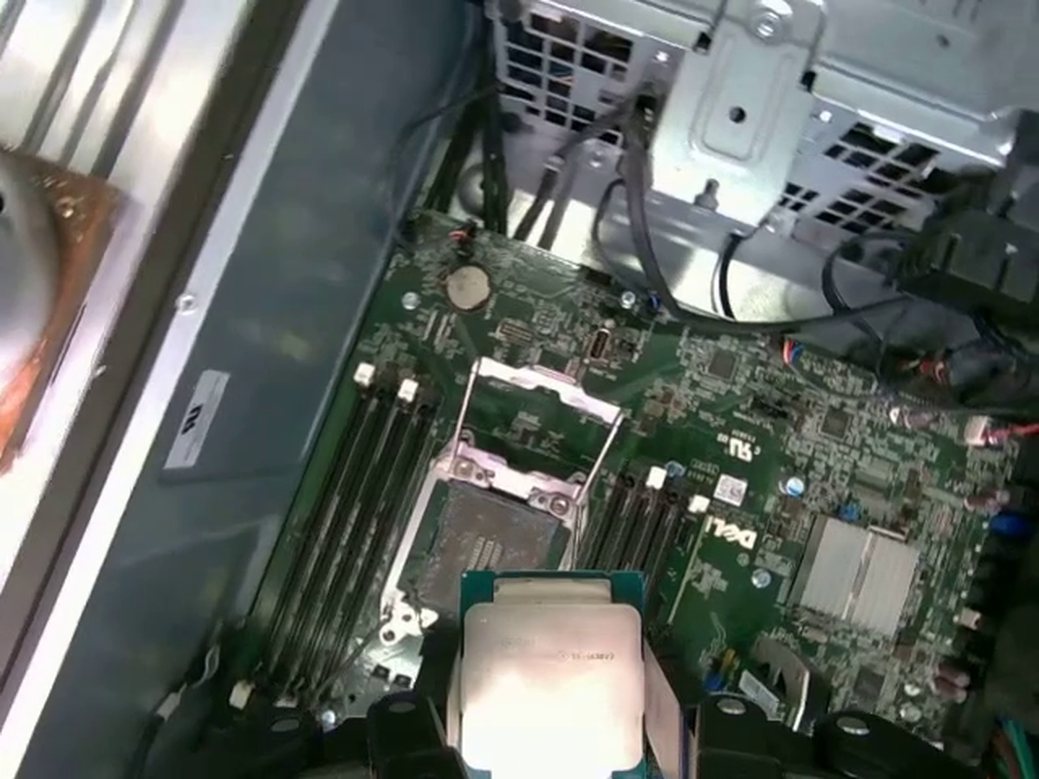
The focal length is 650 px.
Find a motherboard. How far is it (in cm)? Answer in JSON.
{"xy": [528, 421], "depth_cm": 29.7}
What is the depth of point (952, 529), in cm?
29.2
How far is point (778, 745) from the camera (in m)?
0.10
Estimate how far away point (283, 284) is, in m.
0.20
